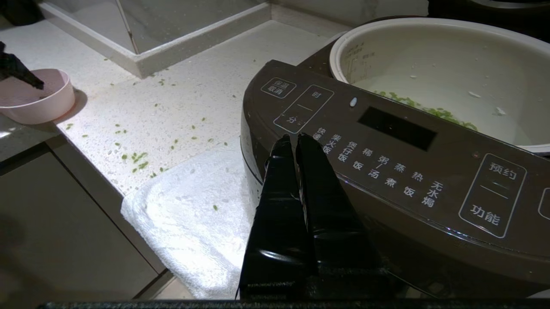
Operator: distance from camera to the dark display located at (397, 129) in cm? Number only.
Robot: 16.4
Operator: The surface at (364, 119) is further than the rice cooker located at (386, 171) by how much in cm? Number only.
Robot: 2.5
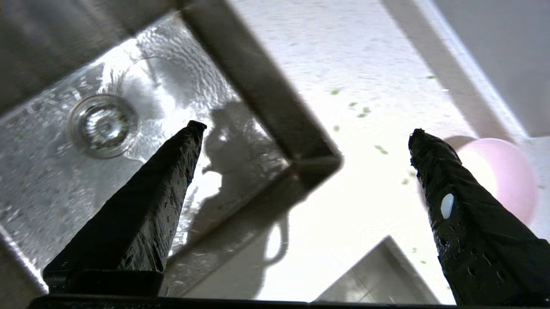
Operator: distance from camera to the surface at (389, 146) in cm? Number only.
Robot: 36.1
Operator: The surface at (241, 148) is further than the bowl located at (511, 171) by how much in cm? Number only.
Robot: 13.6
